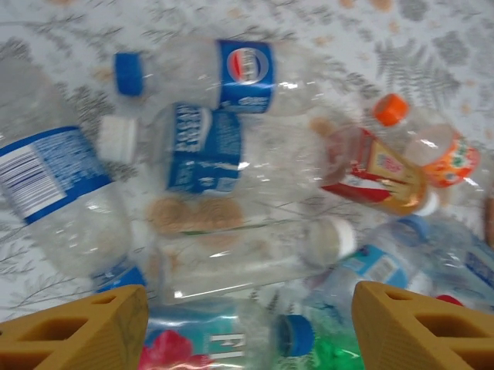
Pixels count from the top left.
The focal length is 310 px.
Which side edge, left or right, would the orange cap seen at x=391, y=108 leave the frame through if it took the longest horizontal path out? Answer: Left
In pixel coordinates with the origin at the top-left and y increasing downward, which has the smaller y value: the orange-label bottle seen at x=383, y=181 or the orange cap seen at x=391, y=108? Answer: The orange cap
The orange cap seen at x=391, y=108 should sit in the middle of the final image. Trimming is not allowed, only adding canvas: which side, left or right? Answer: Right
